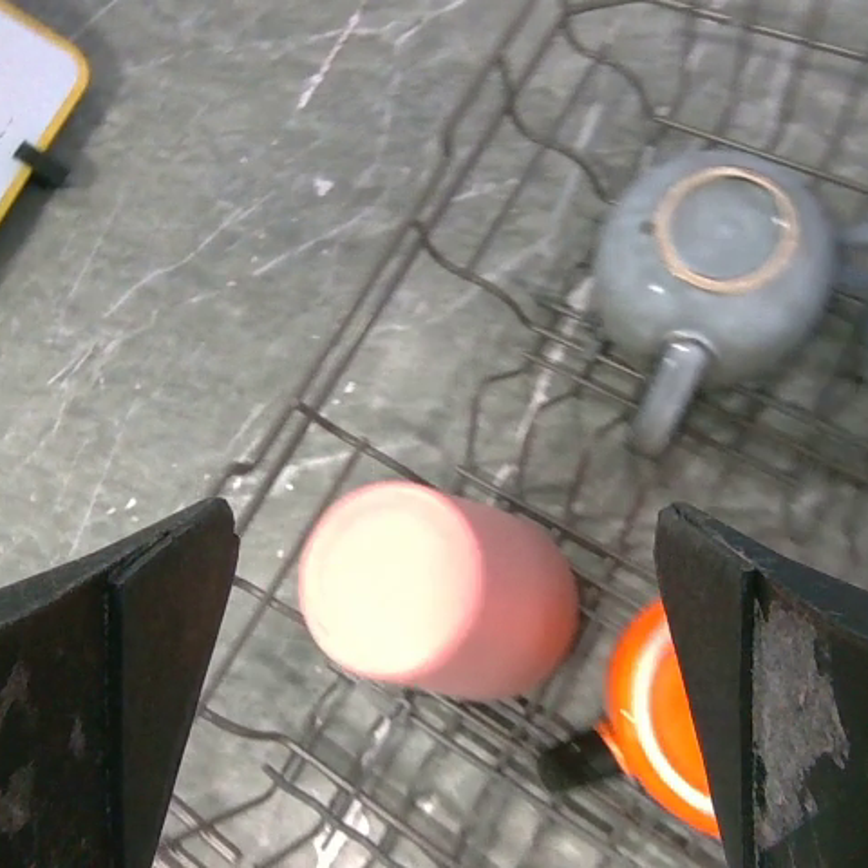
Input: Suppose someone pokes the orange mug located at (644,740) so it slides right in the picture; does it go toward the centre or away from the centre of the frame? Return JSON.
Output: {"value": "away from the centre"}
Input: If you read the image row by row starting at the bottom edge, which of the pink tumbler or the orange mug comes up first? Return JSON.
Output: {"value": "the orange mug"}
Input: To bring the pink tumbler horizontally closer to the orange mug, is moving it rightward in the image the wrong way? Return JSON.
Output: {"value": "no"}
